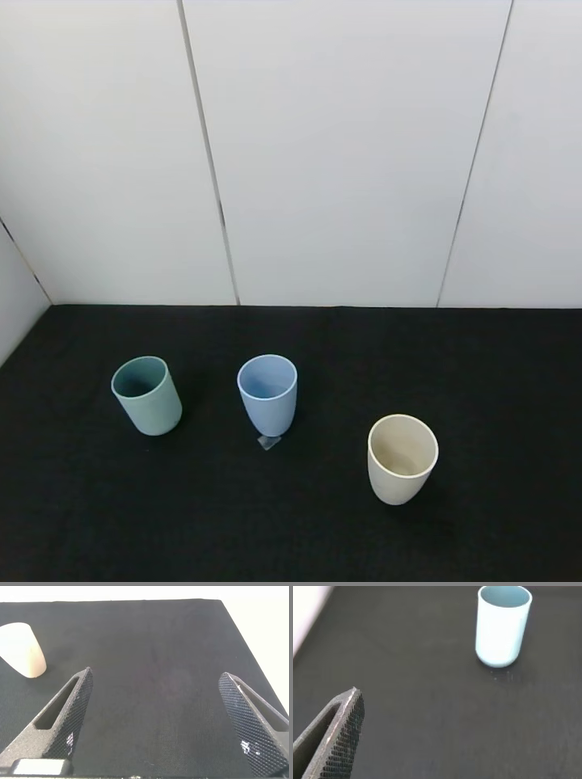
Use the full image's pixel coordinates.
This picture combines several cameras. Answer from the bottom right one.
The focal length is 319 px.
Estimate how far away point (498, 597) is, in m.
0.450
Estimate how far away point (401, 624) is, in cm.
56.2
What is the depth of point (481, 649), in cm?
45.9
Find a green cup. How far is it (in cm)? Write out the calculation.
Location: (503, 624)
Endpoints: (476, 623), (525, 626)
Apparent size = √((525 - 476)² + (626 - 623)²) = 49 px
Actual size ≈ 6.6 cm
Distance = focal length × actual size / apparent size = 319 × 6.6 / 49 = 43.0 cm
